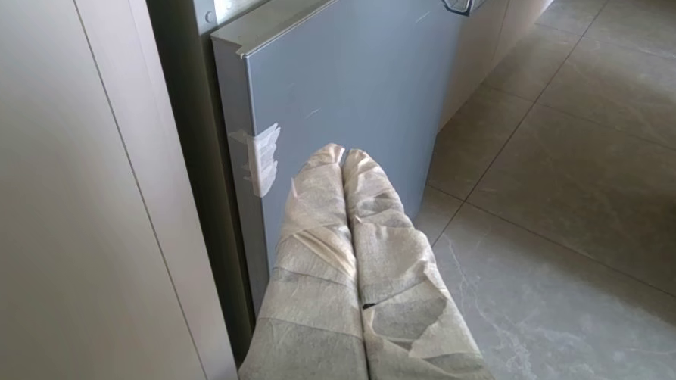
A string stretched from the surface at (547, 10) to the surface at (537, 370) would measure 176 cm.
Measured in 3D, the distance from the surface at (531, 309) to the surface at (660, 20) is 174 cm.
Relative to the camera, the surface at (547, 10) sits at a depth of 229 cm.
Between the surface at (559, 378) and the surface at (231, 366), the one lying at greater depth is the surface at (559, 378).
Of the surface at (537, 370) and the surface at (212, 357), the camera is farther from the surface at (537, 370).
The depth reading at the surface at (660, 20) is 227 cm.
